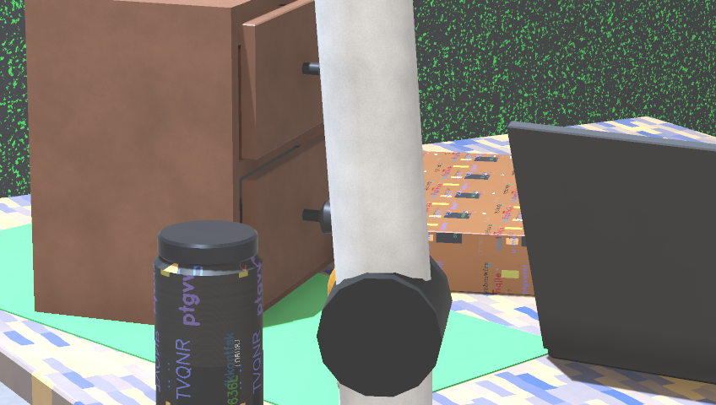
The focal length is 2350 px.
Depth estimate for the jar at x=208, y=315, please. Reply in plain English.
1.56 m or so.

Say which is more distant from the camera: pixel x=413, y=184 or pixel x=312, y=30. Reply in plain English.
The farther one is pixel x=312, y=30.

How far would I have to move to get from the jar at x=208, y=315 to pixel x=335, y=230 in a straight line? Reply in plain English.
approx 0.13 m

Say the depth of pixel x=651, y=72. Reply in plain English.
Depth: 6.21 m.

